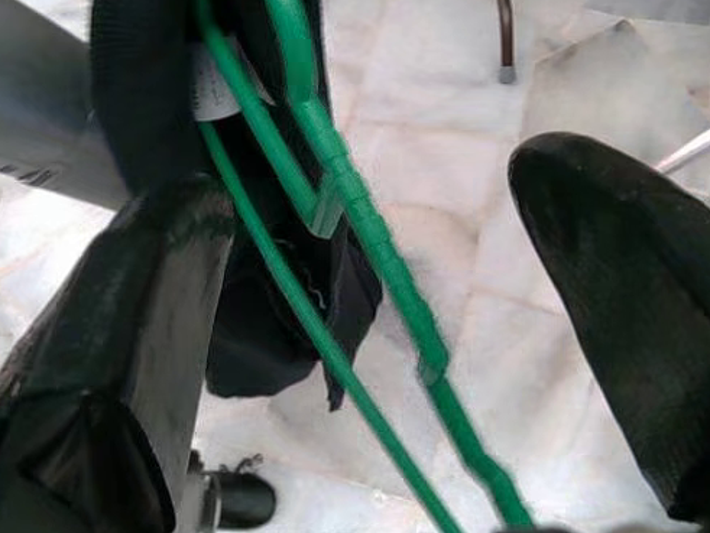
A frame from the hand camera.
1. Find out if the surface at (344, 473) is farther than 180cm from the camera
No
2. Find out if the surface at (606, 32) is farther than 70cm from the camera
Yes
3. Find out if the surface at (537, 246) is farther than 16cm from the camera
No
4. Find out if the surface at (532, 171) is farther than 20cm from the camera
No
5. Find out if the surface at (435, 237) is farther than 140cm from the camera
No
